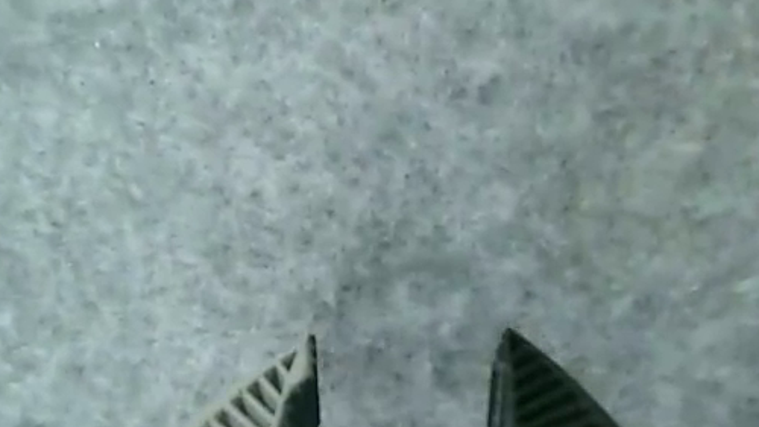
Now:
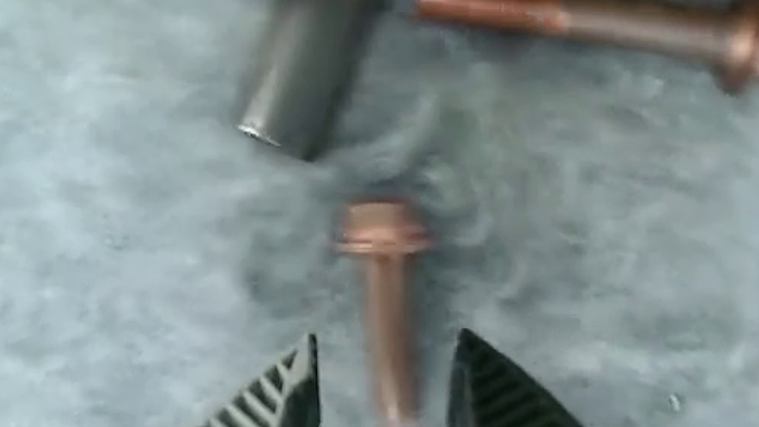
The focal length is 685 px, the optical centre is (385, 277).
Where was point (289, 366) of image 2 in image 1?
on the gripper
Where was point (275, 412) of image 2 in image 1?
on the gripper
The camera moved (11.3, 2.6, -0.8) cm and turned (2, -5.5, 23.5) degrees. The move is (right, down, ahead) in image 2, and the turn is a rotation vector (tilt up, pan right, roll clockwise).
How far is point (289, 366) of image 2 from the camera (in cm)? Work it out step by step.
Same point in image 1: it moves with the camera, so can't triangulate
Depth ≈ 11.9 cm
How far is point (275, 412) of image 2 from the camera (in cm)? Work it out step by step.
Same point in image 1: it moves with the camera, so can't triangulate
Depth ≈ 10.8 cm
